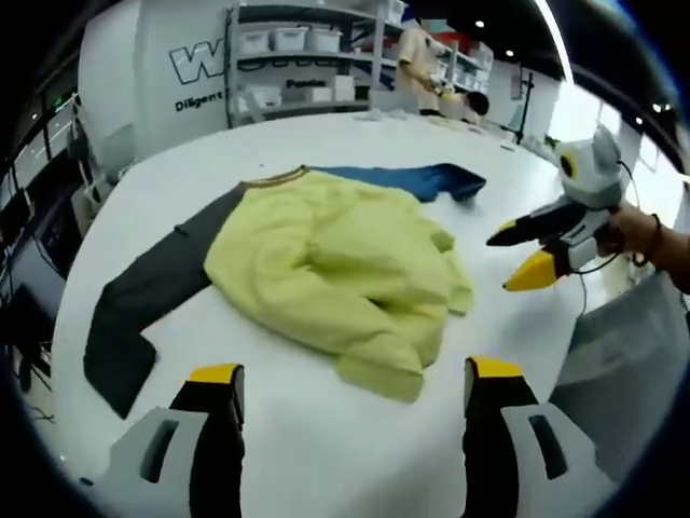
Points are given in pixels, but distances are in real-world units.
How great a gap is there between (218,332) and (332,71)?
3135 millimetres

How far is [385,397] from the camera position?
145 mm

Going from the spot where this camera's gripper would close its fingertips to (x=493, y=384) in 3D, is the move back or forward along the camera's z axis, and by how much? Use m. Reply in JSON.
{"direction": "back", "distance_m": 0.053}

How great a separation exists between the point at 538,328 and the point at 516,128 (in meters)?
2.12

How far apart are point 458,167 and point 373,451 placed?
456 mm

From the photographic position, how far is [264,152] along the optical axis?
0.50 metres

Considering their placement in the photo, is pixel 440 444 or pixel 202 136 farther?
pixel 202 136

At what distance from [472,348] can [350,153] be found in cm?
47.9

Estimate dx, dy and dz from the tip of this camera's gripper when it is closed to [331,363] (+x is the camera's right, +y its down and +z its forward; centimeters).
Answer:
(-1.1, 3.1, 4.0)

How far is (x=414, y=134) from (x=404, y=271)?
30.75 inches

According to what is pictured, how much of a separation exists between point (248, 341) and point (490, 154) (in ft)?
3.21

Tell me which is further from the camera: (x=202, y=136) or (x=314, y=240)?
(x=202, y=136)

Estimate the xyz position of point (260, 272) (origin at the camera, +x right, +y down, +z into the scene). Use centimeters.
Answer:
(-7.4, 1.2, 18.1)

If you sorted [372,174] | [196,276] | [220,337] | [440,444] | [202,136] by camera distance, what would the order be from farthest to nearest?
[202,136] → [372,174] → [196,276] → [220,337] → [440,444]

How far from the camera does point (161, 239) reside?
254 millimetres

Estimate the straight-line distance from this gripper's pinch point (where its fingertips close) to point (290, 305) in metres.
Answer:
0.06

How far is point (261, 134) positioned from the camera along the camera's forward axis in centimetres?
66.5

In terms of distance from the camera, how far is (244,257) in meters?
0.23

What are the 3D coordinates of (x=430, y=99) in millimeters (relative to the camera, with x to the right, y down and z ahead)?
(589, -1149, 1292)

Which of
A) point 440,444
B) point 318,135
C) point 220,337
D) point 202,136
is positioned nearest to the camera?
point 440,444

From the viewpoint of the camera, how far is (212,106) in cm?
167.6

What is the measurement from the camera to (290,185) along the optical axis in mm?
346

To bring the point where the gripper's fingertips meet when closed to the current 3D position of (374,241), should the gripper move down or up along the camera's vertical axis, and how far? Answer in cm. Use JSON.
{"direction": "up", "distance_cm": 6.5}

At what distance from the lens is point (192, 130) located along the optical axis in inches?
66.44

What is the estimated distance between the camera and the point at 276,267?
19.3cm

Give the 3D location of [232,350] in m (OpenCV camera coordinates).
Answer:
(-0.098, 0.076, 0.161)

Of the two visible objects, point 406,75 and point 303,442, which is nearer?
point 303,442
